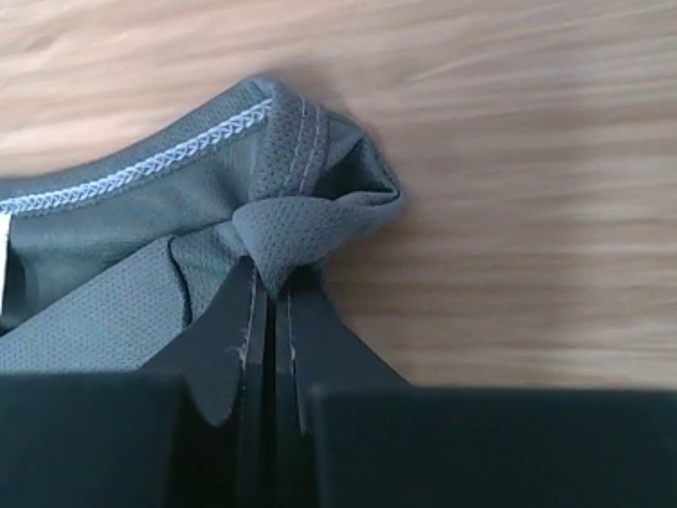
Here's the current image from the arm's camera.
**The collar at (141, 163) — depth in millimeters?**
155 mm

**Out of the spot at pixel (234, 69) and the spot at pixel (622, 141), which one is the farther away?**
the spot at pixel (234, 69)

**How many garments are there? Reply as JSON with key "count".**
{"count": 1}

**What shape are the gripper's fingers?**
They taper towards narrow tips.

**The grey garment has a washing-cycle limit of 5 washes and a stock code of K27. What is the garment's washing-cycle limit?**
5 washes

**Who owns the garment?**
Can't tell from the photo.

